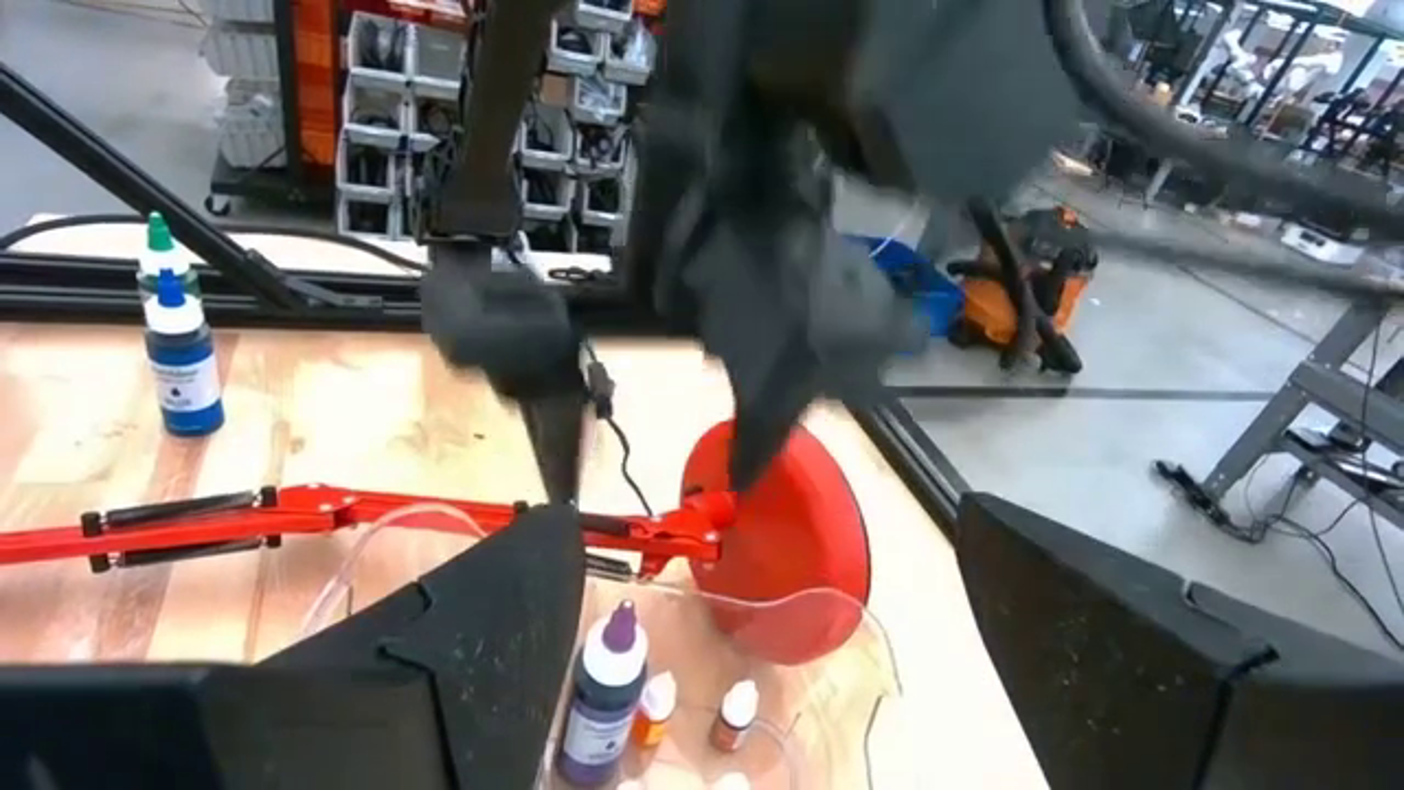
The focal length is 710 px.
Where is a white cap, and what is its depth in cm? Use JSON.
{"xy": [742, 698], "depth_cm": 38.3}
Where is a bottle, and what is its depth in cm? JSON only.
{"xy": [178, 330], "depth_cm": 44.3}
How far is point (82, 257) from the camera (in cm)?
59.3
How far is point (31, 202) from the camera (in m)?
2.06
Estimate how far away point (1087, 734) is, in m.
0.07
